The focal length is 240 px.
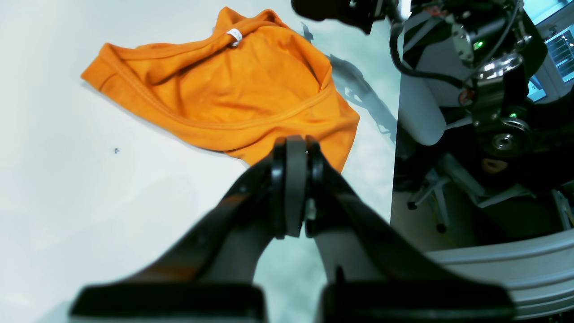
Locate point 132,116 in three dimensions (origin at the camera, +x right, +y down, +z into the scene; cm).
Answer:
(-12.4, -3.7, 18.9)

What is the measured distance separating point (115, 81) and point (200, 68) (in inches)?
2.99

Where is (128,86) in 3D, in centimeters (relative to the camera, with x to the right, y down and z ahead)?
(-12.5, -5.9, 18.5)

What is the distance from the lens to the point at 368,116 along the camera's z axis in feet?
1.28

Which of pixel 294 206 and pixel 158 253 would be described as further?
pixel 158 253

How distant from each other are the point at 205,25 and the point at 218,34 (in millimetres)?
31

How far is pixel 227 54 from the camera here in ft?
0.84

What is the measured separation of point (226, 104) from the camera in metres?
0.24

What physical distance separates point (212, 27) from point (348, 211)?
278 millimetres

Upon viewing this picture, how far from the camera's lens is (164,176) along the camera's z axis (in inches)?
7.34

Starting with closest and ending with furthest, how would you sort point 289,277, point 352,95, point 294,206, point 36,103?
point 294,206 < point 36,103 < point 289,277 < point 352,95

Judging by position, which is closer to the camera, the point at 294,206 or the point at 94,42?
the point at 294,206

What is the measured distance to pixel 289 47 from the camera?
300mm

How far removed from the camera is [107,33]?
201mm

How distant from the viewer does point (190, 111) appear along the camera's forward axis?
8.67 inches

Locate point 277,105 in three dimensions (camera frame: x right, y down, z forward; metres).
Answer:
(-0.016, -0.064, 0.266)

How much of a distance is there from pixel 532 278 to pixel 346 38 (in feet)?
1.38

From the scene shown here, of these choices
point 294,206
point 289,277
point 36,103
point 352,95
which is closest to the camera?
point 294,206

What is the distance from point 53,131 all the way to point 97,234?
0.07m

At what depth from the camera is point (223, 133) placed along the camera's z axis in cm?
21.5

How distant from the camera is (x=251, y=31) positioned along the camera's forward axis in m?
0.28

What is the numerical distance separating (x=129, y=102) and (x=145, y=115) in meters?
0.01
